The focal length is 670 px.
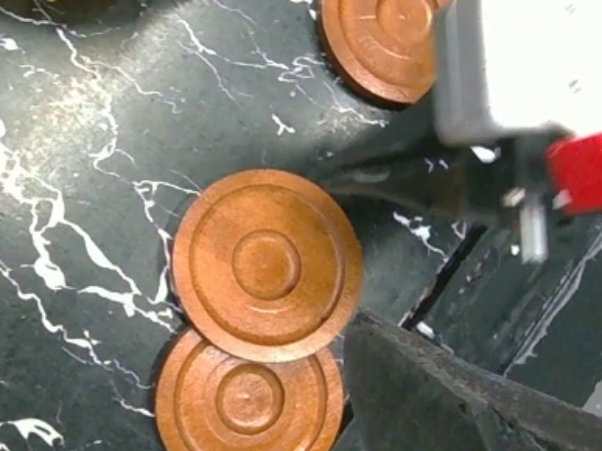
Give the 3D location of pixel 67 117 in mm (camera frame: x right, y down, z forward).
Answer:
(-131, -62, 365)

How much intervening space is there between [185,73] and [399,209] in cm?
15.2

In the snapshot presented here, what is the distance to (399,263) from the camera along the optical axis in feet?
1.40

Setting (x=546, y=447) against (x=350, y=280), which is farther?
(x=350, y=280)

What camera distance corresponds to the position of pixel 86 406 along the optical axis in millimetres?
364

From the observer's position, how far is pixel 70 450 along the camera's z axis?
360mm

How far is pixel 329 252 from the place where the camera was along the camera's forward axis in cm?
39.8

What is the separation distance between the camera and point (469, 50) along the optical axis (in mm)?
192

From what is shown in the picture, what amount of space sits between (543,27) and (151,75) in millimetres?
244

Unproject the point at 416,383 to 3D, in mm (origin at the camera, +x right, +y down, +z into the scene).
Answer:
(18, 26, 117)

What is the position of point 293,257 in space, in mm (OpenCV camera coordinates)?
(-6, 18, 393)

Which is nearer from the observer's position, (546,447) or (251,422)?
(546,447)

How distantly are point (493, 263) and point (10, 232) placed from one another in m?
0.29

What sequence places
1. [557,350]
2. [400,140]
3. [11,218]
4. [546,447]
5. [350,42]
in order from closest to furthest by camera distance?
[546,447], [400,140], [11,218], [350,42], [557,350]

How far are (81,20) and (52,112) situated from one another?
5.6 centimetres

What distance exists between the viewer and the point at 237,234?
0.38 meters

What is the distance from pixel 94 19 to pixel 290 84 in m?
0.12

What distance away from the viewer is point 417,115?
290mm

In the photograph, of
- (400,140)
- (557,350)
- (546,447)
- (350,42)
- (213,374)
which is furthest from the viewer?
(557,350)

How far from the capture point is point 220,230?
378mm

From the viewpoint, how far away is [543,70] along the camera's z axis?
0.19 m

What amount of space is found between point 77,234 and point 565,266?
1.001 feet

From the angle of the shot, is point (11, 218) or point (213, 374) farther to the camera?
point (213, 374)
